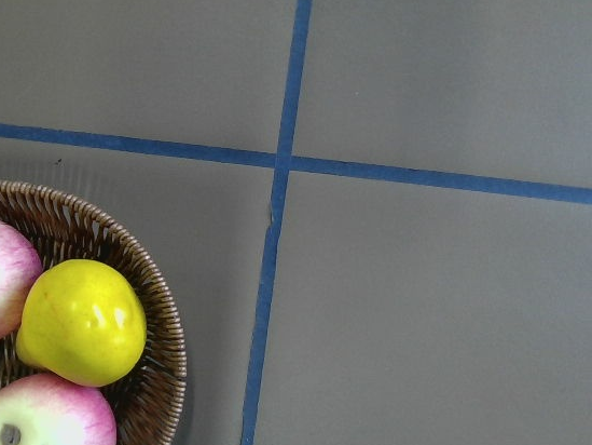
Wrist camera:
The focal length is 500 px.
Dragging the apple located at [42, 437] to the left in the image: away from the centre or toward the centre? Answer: Away from the centre.
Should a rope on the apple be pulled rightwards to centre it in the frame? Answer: Yes.
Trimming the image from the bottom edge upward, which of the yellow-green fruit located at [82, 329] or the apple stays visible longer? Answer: The yellow-green fruit.
